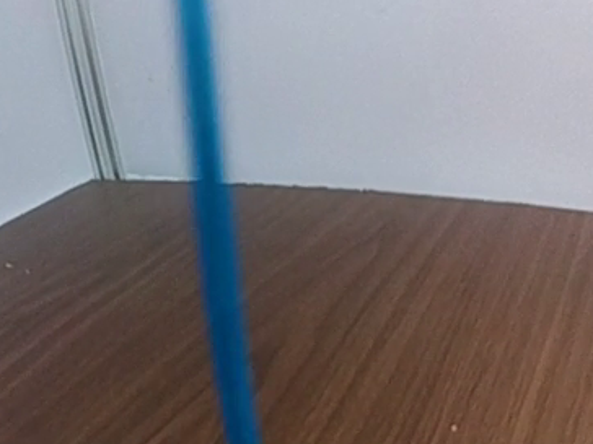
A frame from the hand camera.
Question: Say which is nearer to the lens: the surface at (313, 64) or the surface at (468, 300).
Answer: The surface at (468, 300) is nearer.

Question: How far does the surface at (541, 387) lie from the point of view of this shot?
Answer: The camera is 225 mm from the surface at (541, 387).

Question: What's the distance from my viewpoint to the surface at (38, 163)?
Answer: Roughly 635 mm from the viewpoint.

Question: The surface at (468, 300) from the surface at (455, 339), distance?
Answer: About 40 mm, straight-line.

